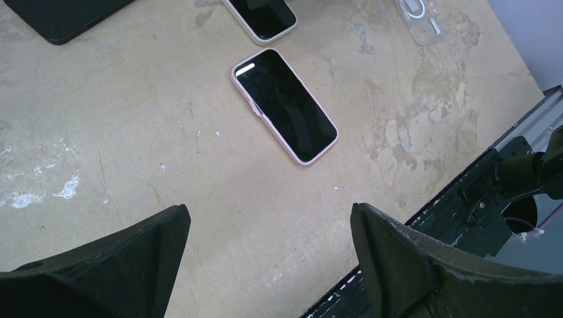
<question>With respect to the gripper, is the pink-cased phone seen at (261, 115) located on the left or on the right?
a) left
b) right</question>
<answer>a</answer>
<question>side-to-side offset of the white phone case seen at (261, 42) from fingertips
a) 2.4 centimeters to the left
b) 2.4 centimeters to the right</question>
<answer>a</answer>
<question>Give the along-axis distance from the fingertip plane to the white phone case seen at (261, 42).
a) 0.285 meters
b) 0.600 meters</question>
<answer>a</answer>
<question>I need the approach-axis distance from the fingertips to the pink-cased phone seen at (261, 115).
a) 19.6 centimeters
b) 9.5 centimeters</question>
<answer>a</answer>
